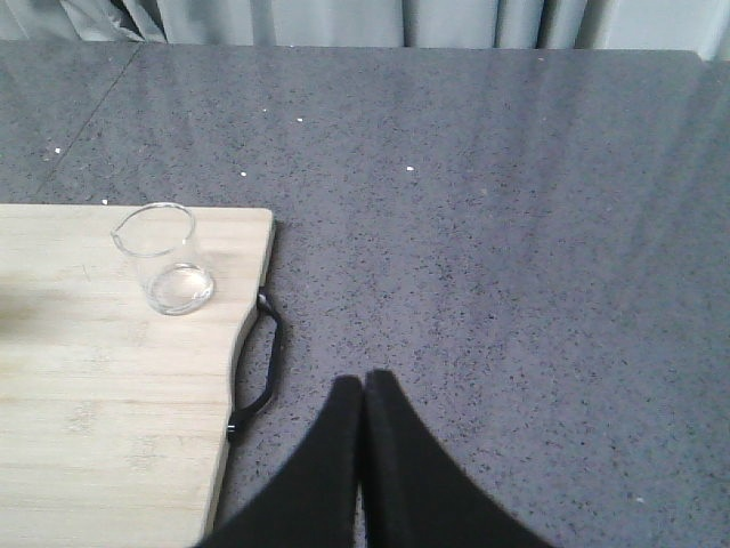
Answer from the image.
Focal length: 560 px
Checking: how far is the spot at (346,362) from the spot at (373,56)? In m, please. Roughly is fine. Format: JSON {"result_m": 0.43}
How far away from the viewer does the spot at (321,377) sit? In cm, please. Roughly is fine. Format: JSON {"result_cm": 36}
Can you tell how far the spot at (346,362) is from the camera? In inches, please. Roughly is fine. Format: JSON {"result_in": 14}
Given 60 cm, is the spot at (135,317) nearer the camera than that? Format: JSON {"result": true}
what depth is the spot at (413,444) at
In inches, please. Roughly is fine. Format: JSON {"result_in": 3}
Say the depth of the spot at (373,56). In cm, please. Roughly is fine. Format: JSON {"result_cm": 67}
